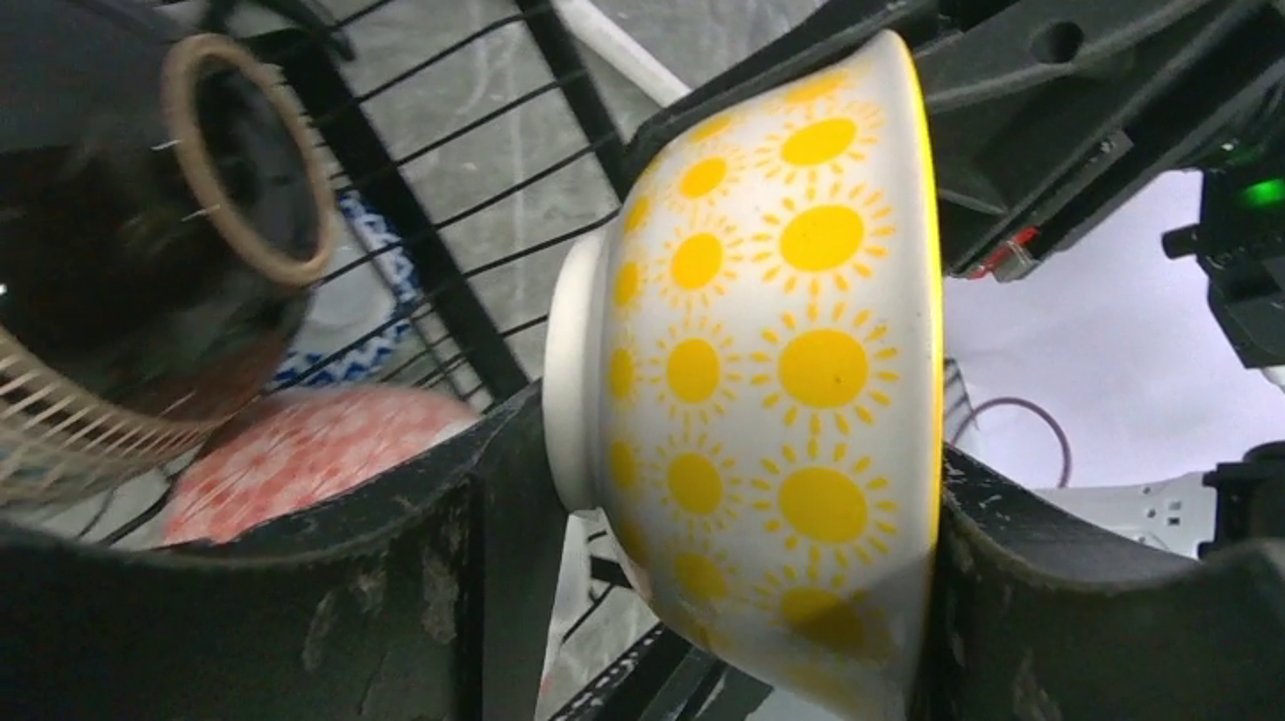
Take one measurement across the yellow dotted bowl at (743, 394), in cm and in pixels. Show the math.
Real size ≈ 8.1 cm
Edges: (743, 103), (743, 668)
Size in pixels = 668 − 103 = 565 px
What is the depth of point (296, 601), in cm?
4.3
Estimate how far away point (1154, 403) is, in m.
0.771
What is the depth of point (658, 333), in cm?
10.1
